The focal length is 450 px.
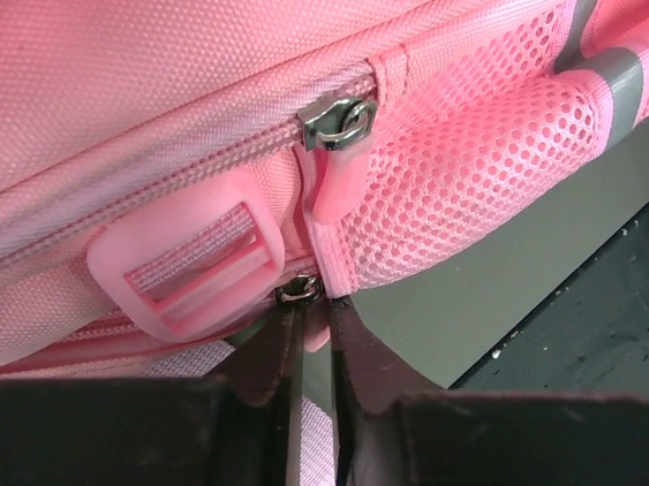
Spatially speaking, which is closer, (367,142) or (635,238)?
(367,142)

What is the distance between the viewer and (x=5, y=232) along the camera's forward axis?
6.9cm

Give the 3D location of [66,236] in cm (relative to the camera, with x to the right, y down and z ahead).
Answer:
(-4.4, -0.1, 7.5)

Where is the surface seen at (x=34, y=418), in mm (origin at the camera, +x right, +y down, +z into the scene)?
(-21, 13, 32)

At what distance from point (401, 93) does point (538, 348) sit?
0.577ft

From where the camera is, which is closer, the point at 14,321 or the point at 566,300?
the point at 14,321

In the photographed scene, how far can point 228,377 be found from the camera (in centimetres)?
7.9

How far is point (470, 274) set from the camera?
0.629ft

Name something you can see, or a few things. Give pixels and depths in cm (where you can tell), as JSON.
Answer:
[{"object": "metal ring", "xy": [300, 290]}, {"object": "pink plastic buckle", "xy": [200, 267], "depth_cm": 9.2}]

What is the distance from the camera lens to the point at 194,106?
7.1cm

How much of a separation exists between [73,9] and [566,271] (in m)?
0.227

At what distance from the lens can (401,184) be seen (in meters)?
0.111

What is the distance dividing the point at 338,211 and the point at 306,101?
0.115 feet

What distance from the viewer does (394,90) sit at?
0.087 m

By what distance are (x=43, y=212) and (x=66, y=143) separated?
12mm

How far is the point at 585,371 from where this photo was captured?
236 mm

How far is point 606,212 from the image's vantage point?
23.0 centimetres

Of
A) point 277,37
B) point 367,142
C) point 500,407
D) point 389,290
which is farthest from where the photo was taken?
point 389,290
